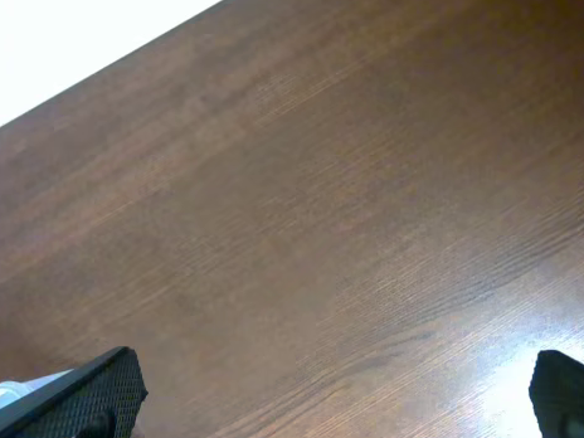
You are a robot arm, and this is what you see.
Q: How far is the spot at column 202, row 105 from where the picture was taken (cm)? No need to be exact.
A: 45 centimetres, roughly.
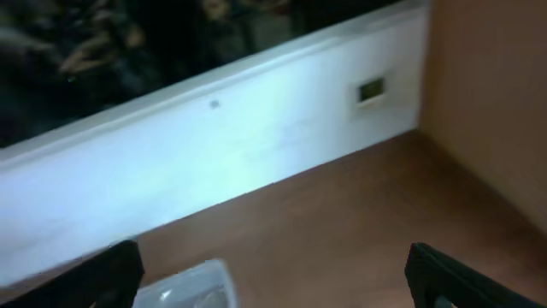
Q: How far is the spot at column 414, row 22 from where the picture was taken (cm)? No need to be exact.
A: 68 centimetres, roughly.
